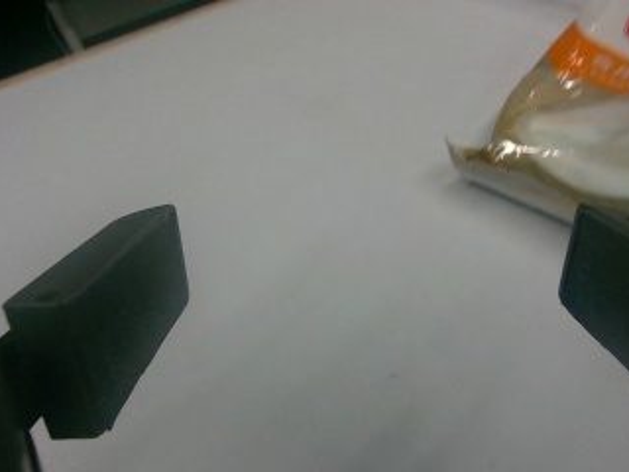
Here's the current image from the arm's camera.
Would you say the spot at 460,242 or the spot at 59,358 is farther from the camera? The spot at 460,242
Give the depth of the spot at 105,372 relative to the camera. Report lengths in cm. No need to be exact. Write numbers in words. Seven centimetres
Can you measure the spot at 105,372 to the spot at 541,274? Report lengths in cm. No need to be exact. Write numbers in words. Seventeen centimetres
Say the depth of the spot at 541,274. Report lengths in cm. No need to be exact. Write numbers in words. Eighteen centimetres
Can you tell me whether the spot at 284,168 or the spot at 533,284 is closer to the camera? The spot at 533,284
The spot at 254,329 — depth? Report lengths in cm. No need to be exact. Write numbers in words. Eighteen centimetres
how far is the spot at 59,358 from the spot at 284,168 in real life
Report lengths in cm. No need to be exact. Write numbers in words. Nineteen centimetres
